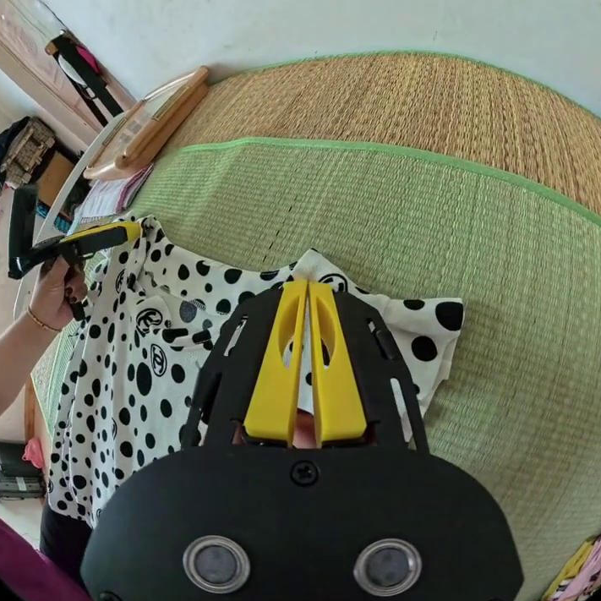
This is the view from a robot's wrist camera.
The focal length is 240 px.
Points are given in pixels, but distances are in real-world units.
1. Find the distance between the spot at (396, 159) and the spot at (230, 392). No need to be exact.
Roughly 9 in
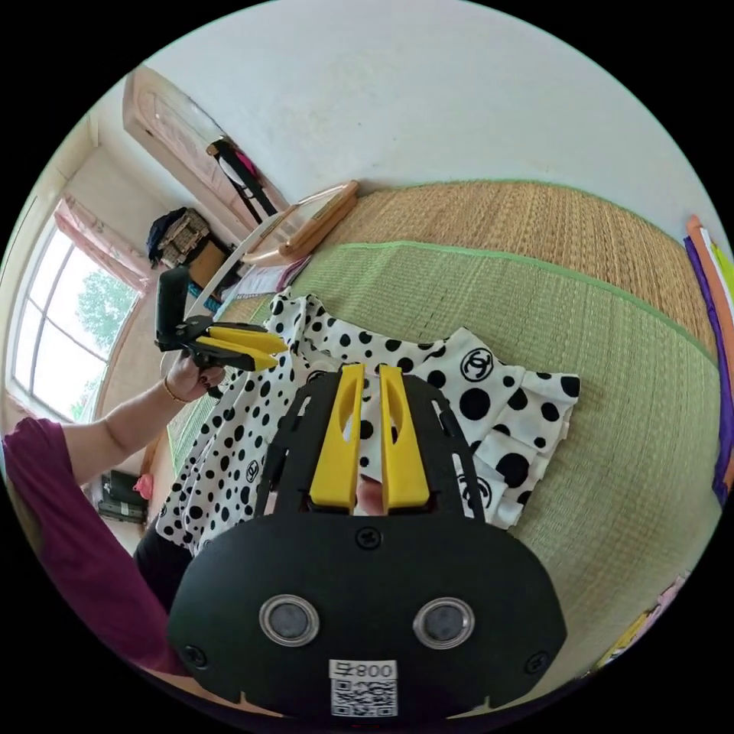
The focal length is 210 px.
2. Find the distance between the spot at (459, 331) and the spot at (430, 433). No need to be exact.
Roughly 6 in
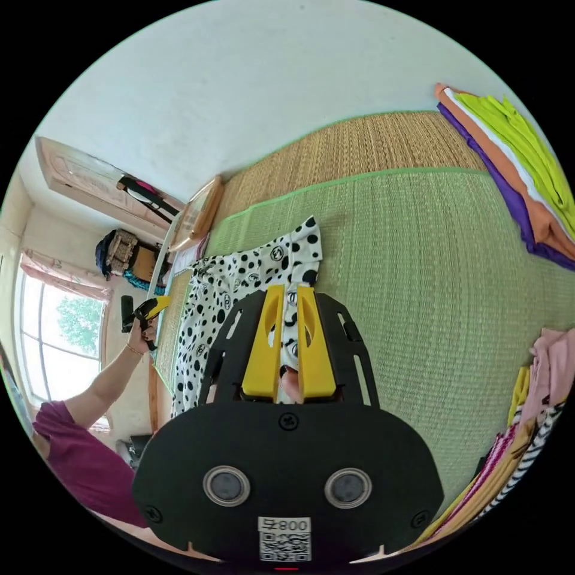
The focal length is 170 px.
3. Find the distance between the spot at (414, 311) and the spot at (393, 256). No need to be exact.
Roughly 3 in
